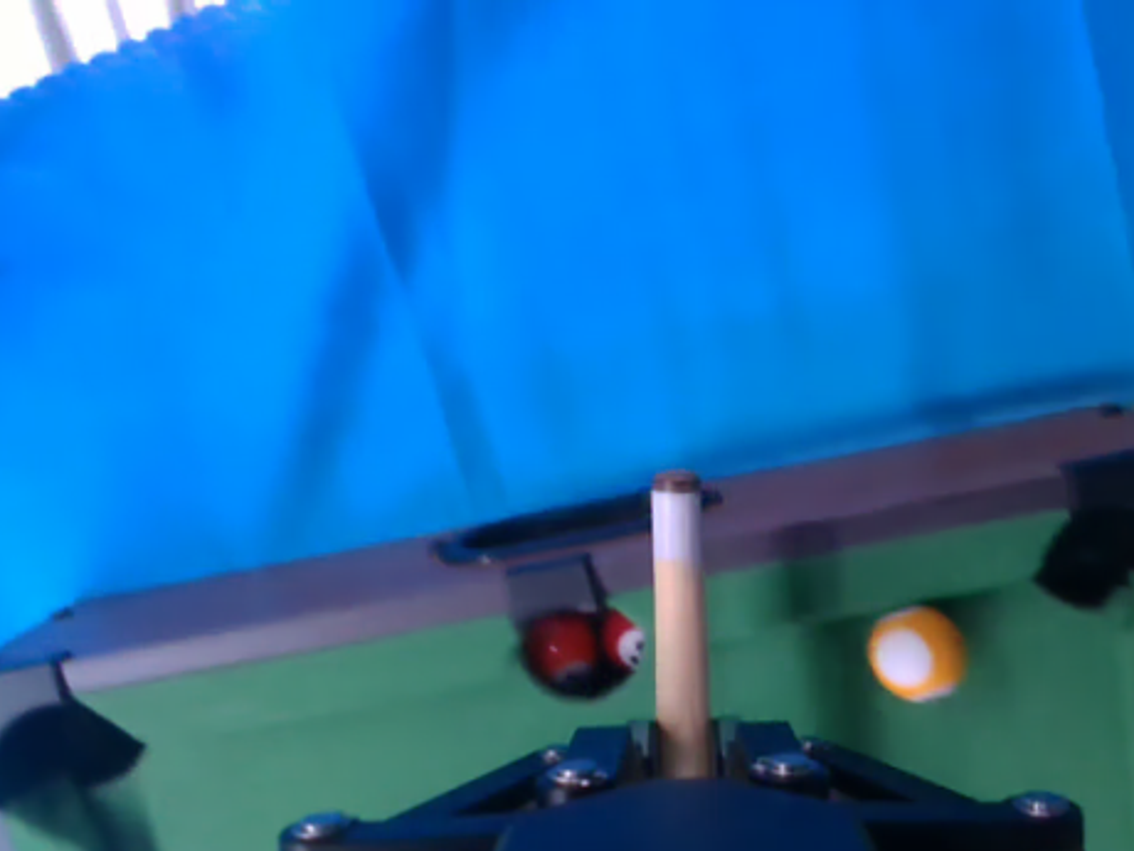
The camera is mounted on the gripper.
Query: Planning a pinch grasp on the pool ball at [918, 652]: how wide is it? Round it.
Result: About 3 cm
